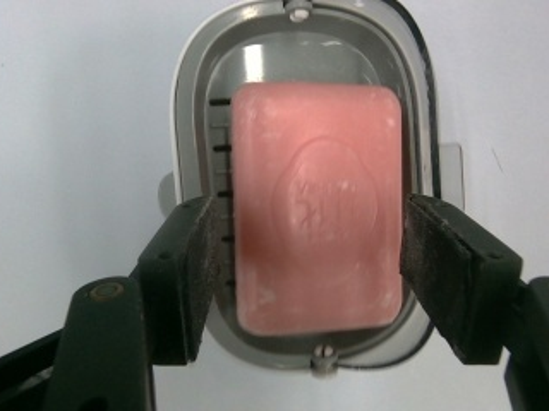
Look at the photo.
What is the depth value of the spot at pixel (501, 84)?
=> about 167 millimeters
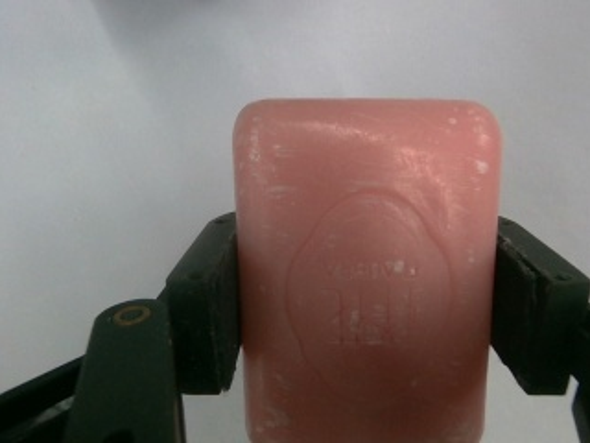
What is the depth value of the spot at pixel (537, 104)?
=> about 144 millimeters
